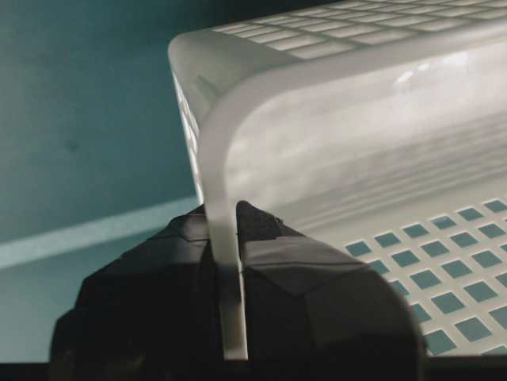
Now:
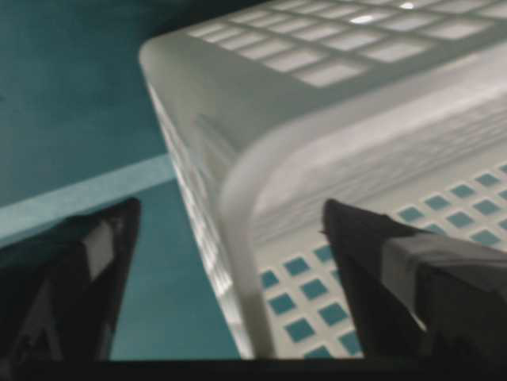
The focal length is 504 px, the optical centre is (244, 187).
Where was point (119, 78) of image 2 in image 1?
[164, 133]
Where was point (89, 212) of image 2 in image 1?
[133, 236]
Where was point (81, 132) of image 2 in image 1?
[131, 174]
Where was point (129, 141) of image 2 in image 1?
[169, 182]
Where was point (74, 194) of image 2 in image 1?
[122, 222]
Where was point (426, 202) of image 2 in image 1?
[420, 245]
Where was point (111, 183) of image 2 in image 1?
[152, 214]
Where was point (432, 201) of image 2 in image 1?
[426, 244]
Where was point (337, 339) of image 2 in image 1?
hidden
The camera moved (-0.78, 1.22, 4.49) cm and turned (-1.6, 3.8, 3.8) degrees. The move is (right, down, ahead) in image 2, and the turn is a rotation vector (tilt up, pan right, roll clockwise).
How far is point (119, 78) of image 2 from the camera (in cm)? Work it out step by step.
Same point in image 1: (164, 133)
Lens distortion: small
Corrected for the turn = (164, 133) rotated by (1.6, -3.8, -3.8) degrees = (125, 125)
Parallax in y = 125 − 78 = 47 px
Pixels from centre = 125 − 187 = -62 px
Depth = (focal length × move down − pixels from centre × move ahead) ÷ parallax = (504 × 1.22 − (-62) × 4.49) ÷ 47 = (614.88 − (-278.38)) ÷ 47 = 893.26 ÷ 47 = 19.0 cm
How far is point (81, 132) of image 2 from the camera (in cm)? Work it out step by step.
Same point in image 1: (131, 174)
Lens distortion: small
Corrected for the turn = (131, 174) rotated by (1.6, -3.8, -3.8) degrees = (94, 168)
Parallax in y = 168 − 132 = 36 px
Pixels from centre = 168 − 187 = -19 px
Depth = (focal length × move down − pixels from centre × move ahead) ÷ parallax = (504 × 1.22 − (-19) × 4.49) ÷ 36 = (614.88 − (-85.31)) ÷ 36 = 700.19 ÷ 36 = 19.4 cm
